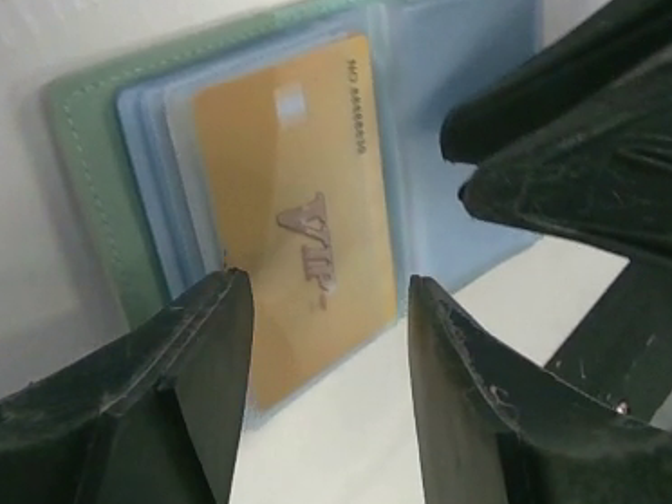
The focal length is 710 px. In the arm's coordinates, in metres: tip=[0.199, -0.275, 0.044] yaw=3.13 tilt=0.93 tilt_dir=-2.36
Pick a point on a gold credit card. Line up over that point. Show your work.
Gold credit card: pixel (289, 130)
Going straight down, the gripper lands at: (251, 249)
Gap right in the picture ≈ 0.011 m
Gap up in the picture ≈ 0.028 m
Picture right, in the arm's axes = (cos(yaw), sin(yaw)) = (cos(3.13), sin(3.13)) = (-1.000, 0.012)
Picture up, in the arm's axes = (-sin(yaw), cos(yaw)) = (-0.012, -1.000)
Move = gap right · picture right + gap up · picture up = 0.011 · (-1.000, 0.012) + 0.028 · (-0.012, -1.000) = (-0.011, -0.028) m
Goal = tip + move = (0.199, -0.275) + (-0.011, -0.028) = (0.188, -0.303) m
Distance to move = √((-0.011)² + (-0.028)²) = 0.030 m
Lined up before the move (within 0.02 m)? 0.030 ≥ 0.02, so no
